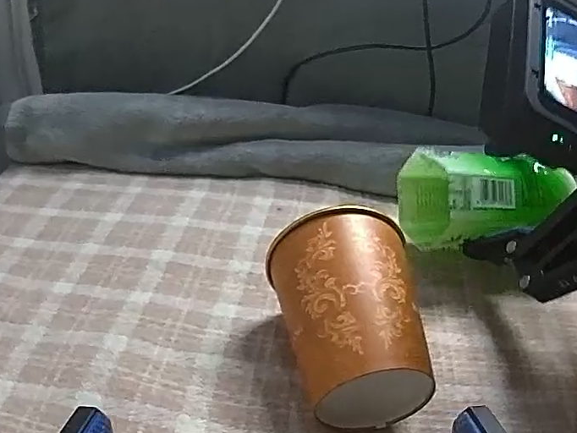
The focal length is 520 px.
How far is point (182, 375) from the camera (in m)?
0.241
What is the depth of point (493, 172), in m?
0.289
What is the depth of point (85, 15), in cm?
37.4
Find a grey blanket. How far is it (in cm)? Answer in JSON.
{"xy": [356, 148], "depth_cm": 38.3}
